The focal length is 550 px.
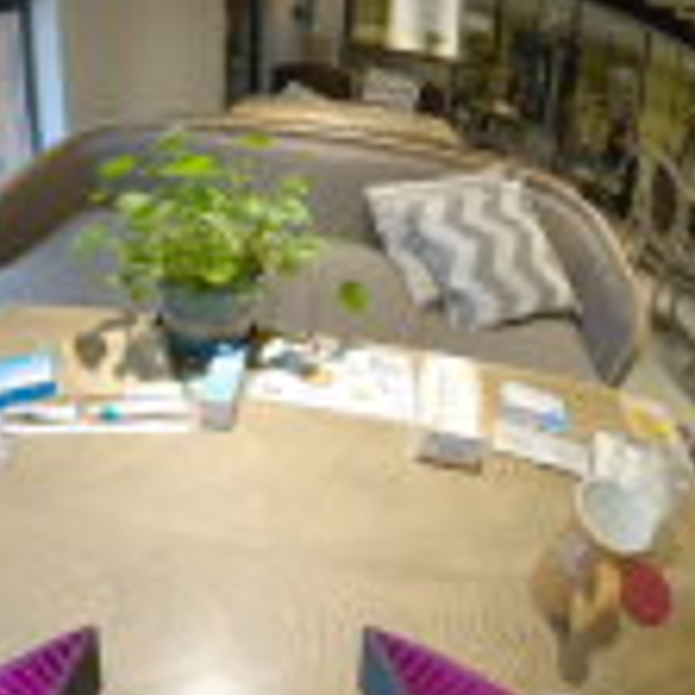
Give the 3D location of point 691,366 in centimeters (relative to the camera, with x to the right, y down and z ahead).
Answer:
(195.8, 1.5, 259.5)

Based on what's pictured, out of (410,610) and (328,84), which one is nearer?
(410,610)

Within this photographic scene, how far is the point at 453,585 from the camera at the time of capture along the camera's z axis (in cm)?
49.4

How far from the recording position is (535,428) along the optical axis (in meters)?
0.723

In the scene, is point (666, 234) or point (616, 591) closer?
point (616, 591)

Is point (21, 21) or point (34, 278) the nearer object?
point (34, 278)

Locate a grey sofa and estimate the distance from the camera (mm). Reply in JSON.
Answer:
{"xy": [378, 234], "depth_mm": 1578}

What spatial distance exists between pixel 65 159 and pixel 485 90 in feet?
16.623

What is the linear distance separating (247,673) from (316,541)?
0.156 meters

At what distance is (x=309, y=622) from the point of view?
1.430 ft

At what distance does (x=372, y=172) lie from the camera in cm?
159.7

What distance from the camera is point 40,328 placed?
29.50 inches

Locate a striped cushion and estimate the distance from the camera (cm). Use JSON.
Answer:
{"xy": [472, 253], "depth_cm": 140.7}

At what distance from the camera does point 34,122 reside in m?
1.620

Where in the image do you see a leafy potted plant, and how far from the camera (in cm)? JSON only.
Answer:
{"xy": [203, 234], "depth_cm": 61.9}

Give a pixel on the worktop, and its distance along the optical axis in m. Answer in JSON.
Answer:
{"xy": [190, 579], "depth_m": 0.450}

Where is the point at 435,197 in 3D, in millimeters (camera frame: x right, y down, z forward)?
(258, -426, 1498)

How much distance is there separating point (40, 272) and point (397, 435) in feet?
3.610

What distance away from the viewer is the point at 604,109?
5.485 meters

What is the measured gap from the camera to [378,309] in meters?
1.388

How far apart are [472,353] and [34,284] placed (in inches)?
43.20
